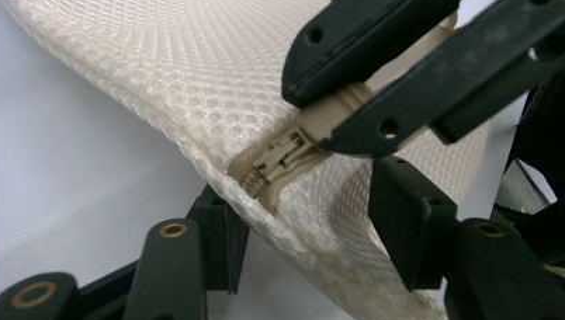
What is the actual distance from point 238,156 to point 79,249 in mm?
58

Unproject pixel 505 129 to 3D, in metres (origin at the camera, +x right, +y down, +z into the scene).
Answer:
(0.166, -0.023, 0.227)

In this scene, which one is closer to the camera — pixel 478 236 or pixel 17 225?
pixel 478 236

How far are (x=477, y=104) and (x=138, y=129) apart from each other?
107mm

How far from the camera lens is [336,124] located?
0.204 ft

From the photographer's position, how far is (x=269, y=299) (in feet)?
0.343

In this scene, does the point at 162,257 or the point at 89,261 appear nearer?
the point at 162,257

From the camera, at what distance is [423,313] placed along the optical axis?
0.241ft

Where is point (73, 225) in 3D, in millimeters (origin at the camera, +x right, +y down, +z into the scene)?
(-63, 20, 91)

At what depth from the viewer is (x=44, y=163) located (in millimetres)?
95

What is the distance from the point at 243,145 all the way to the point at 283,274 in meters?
0.059

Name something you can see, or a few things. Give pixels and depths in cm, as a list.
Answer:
- tan zipper slider (280, 156): 7.6 cm

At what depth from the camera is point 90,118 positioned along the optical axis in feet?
0.352

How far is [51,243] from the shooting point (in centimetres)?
8.6

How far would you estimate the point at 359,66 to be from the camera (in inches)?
2.44

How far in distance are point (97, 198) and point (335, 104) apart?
0.081 meters

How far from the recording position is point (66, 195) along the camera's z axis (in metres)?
0.093

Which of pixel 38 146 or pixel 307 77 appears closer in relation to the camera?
pixel 307 77
